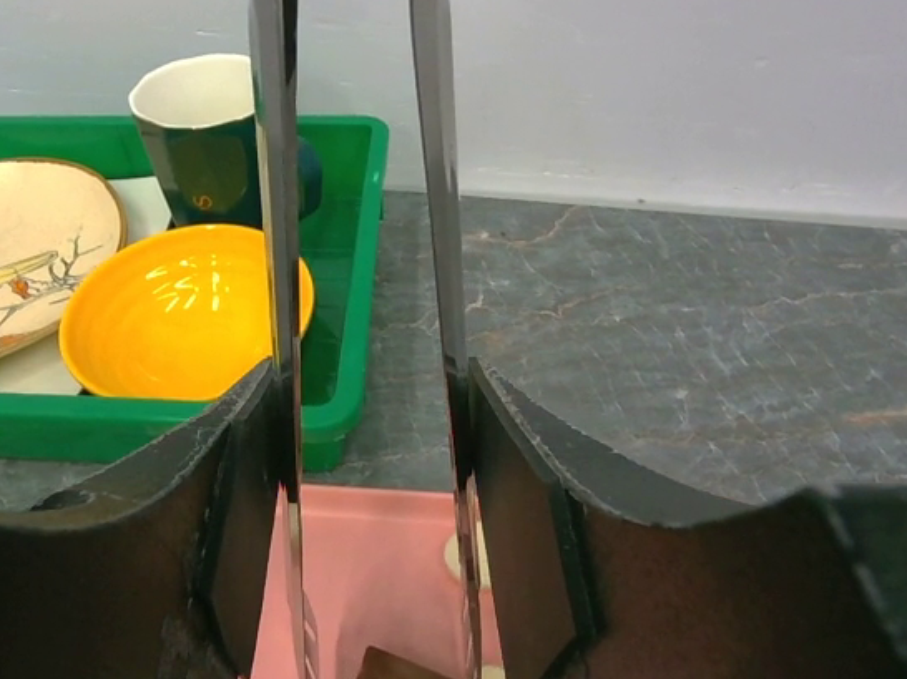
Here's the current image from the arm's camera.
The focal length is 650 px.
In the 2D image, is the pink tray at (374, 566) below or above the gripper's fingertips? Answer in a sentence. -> In the 2D image, the pink tray at (374, 566) is below the gripper's fingertips.
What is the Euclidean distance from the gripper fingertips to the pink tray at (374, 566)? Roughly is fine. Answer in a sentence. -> Measured at the fingertips, my distance to the pink tray at (374, 566) is 16 cm.
